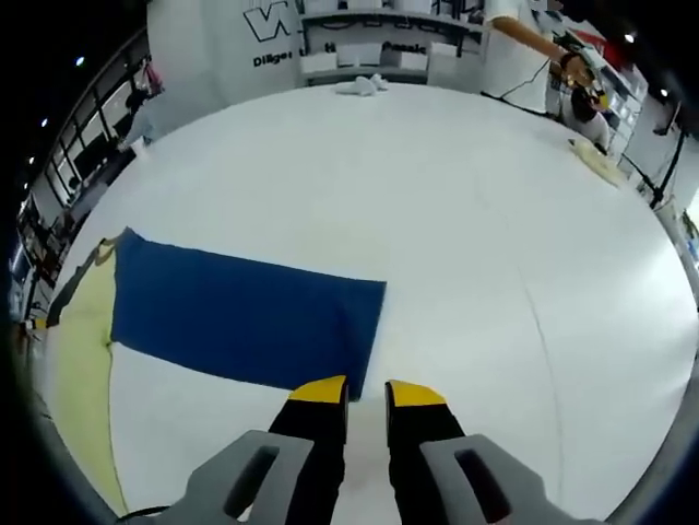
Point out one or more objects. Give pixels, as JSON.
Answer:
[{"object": "person", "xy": [535, 44]}]

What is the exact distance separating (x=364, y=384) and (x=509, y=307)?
0.13 meters

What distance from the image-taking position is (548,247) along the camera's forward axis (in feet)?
0.65

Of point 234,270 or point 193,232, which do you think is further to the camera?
point 193,232

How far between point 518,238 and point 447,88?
1730mm

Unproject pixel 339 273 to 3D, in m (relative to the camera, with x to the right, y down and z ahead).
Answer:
(-0.019, 0.000, 0.187)

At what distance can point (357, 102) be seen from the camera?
0.47 metres

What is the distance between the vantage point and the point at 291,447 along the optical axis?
2.00 inches

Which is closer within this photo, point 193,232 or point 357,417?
point 357,417

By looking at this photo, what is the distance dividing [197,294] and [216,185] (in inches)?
7.64

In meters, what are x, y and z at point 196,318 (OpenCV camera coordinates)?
(-0.146, 0.039, 0.164)

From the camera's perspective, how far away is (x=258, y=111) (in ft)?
1.66

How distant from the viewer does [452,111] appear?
0.45 m

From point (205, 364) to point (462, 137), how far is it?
490 millimetres

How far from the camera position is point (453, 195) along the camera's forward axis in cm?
24.3

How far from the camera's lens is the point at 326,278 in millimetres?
183

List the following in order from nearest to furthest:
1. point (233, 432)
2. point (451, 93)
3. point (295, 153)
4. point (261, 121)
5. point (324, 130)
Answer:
point (233, 432) < point (295, 153) < point (324, 130) < point (261, 121) < point (451, 93)

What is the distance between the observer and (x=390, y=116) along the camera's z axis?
1.294 feet
